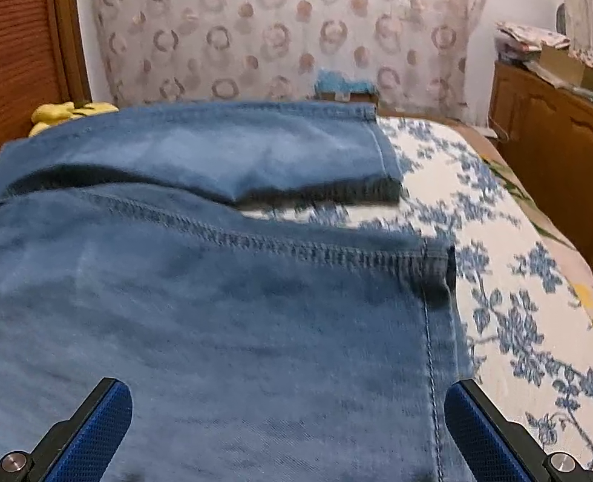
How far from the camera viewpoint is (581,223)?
116.6 cm

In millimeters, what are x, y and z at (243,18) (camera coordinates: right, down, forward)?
(-260, -1158, 1749)

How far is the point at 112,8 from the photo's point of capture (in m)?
1.712

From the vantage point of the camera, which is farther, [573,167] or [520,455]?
[573,167]

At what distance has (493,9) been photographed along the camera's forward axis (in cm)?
159.2

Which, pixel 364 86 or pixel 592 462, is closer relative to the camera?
pixel 592 462

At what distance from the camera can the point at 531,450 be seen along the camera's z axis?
2.71 inches

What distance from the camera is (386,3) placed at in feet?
5.441

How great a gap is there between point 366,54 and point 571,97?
103.2 centimetres

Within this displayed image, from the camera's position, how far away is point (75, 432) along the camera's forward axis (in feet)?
0.244

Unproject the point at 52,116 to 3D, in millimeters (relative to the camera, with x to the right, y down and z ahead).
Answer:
(-658, -361, 868)

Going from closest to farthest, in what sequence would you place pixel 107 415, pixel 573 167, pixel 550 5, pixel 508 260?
pixel 107 415 < pixel 508 260 < pixel 573 167 < pixel 550 5

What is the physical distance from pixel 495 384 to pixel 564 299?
2.98 inches

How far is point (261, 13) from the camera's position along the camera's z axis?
173.6 centimetres

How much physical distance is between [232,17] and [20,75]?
3.931 feet

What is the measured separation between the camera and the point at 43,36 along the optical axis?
3.066 feet

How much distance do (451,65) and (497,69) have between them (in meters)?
0.287

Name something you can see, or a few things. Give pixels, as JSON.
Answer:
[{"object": "pants", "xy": [170, 324]}, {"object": "blue-flowered white sheet", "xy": [521, 288]}]
